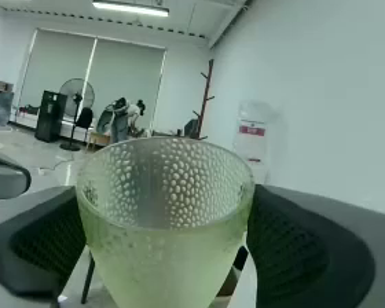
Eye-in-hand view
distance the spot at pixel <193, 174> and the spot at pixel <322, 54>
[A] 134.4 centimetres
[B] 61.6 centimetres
A
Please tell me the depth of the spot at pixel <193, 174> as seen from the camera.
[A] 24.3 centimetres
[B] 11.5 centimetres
B
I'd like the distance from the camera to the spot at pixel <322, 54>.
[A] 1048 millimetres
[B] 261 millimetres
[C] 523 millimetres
A
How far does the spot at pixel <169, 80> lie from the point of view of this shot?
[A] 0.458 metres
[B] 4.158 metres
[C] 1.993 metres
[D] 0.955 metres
B
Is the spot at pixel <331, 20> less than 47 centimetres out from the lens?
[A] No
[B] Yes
A
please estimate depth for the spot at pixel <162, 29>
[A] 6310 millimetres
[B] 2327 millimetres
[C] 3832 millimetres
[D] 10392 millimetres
C
